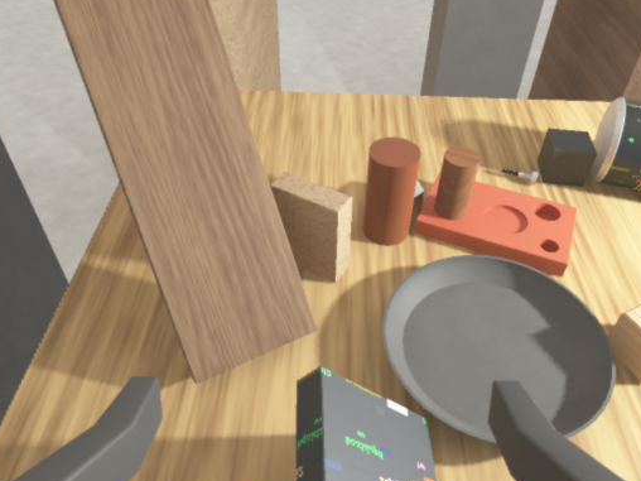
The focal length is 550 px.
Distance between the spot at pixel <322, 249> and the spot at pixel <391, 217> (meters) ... 0.062m
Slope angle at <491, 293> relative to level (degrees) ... 0 deg
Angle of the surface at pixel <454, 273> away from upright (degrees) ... 46 deg
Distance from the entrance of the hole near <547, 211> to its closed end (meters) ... 0.011m
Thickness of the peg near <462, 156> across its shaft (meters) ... 0.026m
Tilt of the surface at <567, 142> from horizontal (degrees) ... 0 deg
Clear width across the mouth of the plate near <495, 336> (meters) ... 0.139m
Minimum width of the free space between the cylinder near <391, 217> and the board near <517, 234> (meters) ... 0.005m
